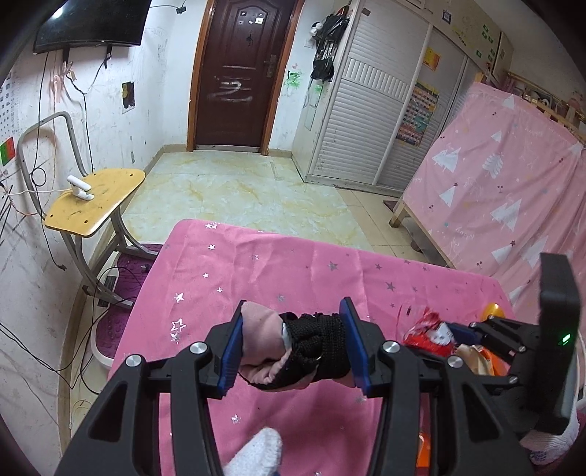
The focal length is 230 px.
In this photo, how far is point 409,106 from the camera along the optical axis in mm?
1612

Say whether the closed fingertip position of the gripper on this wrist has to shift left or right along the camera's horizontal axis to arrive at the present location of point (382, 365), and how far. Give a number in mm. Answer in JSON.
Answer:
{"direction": "right", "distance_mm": 33}

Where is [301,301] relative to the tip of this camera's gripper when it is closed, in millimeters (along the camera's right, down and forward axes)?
(7, 13, 75)

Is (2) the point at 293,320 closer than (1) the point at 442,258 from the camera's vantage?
Yes

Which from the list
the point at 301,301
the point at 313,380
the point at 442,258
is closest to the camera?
the point at 313,380

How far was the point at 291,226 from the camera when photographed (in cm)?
153.1

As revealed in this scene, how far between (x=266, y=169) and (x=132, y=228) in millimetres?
1349

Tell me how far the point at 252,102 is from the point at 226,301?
2.363m

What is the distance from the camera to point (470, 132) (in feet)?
3.506

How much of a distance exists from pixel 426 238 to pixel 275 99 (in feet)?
6.295

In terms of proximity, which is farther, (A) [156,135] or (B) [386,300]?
(A) [156,135]

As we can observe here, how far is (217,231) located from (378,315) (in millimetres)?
197

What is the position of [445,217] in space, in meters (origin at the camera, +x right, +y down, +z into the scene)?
(1.052, -0.228, 1.303)

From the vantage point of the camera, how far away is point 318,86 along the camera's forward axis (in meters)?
1.579

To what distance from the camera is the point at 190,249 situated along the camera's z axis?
21.6 centimetres

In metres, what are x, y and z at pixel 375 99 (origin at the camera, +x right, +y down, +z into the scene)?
(0.694, -1.289, 1.515)

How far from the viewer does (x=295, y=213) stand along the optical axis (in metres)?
1.644

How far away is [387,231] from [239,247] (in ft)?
5.769

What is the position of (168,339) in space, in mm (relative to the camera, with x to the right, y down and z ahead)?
(-99, 70, 147)

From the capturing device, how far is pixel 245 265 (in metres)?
0.219

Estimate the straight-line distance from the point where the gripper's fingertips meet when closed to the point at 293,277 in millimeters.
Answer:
93

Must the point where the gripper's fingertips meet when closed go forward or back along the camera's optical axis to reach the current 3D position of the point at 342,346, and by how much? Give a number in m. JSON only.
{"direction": "back", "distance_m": 0.020}

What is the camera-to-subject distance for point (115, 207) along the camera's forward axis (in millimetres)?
518

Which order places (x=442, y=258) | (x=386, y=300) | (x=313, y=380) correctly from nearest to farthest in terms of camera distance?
1. (x=313, y=380)
2. (x=386, y=300)
3. (x=442, y=258)

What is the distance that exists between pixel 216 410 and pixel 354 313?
0.385 ft

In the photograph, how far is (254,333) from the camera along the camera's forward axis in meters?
0.108

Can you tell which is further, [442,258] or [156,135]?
[156,135]
